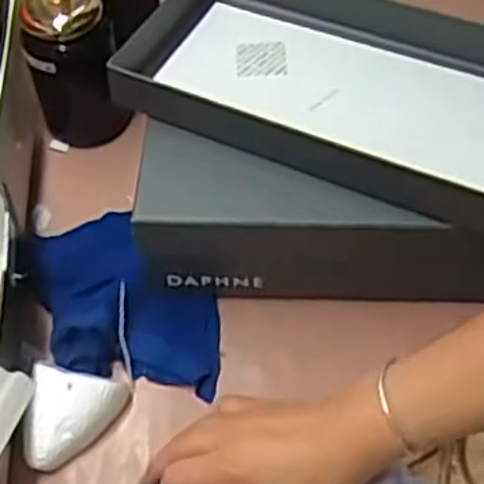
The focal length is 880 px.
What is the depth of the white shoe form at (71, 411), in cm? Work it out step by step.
Edge pixels: (46, 363), (46, 474)
True size ≈ 7.8 cm
Size in the image = 474 − 363 = 111 px
Distance from the camera = focal length × true size ÷ size in the image = 880 × 7.8 ÷ 111 = 61.8 cm
